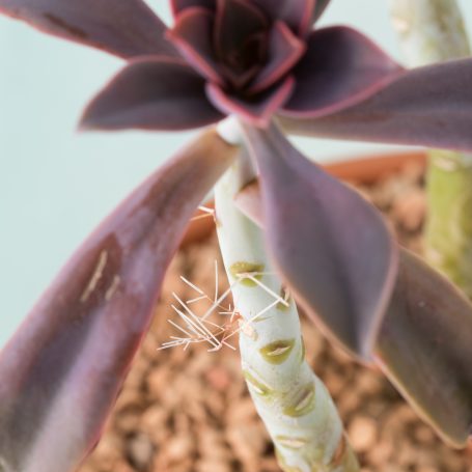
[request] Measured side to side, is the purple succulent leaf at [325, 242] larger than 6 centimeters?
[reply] no
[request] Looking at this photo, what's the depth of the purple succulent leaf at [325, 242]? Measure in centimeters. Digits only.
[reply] 32.4
